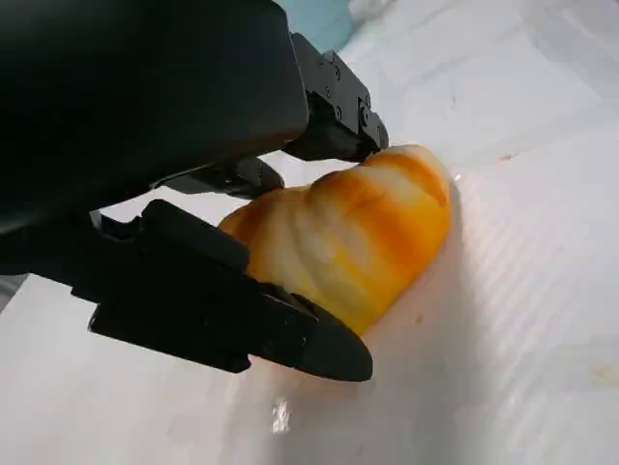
Question: I want to know how far the bread at pixel (354,232) is from the camera.
Answer: 0.124 meters

Question: If you measured straight from the bread at pixel (354,232) to the surface at (529,416) with a ruler, what would you get?
Answer: 0.068 meters

Question: If I'm looking through this camera, how far away is the surface at (529,416)?
Answer: 0.094 meters

Question: From this vantage point, how far off is the surface at (141,122)?
Answer: 0.060 meters

Question: Report the depth value at the surface at (39,414).
Answer: 0.248 meters

Question: At what distance from the camera does the surface at (325,31) appear?
Answer: 0.321 meters

Question: how far between the surface at (325,31) and the surface at (141,122)
Answer: 0.305 meters

Question: depth from camera for the surface at (537,198)
Answer: 0.131 meters

